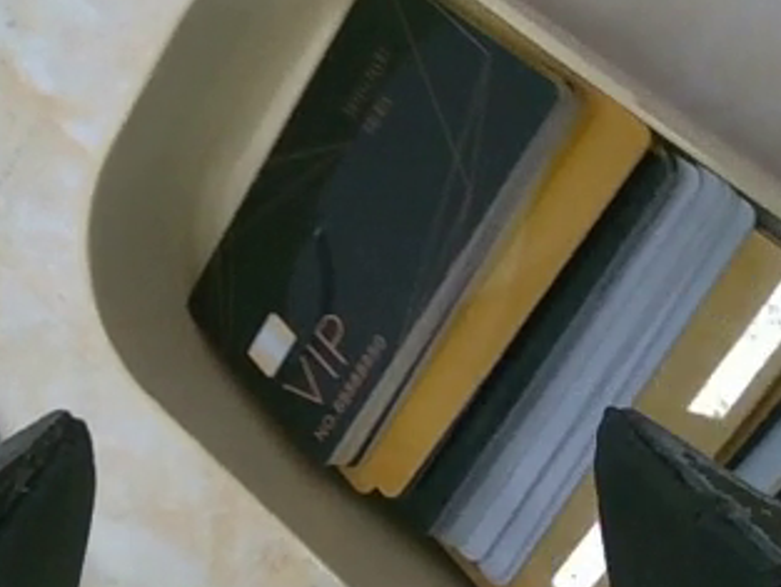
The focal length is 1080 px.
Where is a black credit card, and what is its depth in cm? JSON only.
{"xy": [420, 118], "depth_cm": 19.0}
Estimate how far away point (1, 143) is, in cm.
28.0
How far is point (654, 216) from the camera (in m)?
0.183
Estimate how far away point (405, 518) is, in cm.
21.1
